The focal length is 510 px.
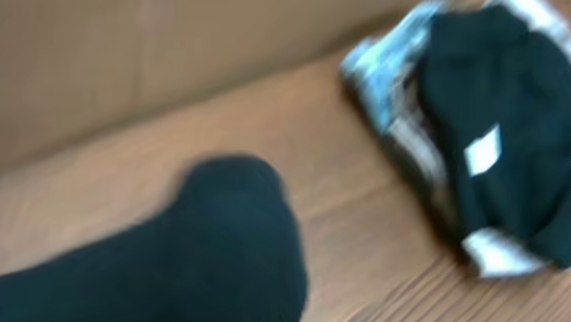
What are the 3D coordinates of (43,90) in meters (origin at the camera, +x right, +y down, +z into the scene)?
(-0.181, -0.052, 0.382)

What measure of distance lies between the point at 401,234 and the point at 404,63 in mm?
166

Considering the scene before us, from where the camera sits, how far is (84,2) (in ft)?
1.107

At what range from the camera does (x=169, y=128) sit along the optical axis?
49.0cm

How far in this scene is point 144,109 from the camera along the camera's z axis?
487mm

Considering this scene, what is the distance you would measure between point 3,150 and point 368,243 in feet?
1.057

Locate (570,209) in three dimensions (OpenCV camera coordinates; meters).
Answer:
(0.238, 0.040, 0.426)

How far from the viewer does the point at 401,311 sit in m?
0.444

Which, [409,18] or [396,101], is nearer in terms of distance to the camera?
[396,101]

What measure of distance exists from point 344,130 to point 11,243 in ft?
1.075

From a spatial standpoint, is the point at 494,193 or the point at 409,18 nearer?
the point at 494,193

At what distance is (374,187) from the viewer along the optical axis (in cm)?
51.1

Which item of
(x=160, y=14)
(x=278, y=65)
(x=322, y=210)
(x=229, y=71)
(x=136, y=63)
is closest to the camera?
(x=160, y=14)

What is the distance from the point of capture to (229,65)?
0.508m

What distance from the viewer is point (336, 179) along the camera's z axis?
506mm

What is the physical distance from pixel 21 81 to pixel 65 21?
0.190 feet

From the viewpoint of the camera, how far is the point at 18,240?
0.398 m

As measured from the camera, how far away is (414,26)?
21.78 inches

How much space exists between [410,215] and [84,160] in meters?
0.310

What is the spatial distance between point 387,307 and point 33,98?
0.333 metres

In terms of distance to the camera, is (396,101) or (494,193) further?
(396,101)

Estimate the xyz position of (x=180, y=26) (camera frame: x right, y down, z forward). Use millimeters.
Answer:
(-85, -109, 418)

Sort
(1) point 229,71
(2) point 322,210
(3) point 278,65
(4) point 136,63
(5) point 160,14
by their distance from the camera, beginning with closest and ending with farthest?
(5) point 160,14
(4) point 136,63
(2) point 322,210
(1) point 229,71
(3) point 278,65
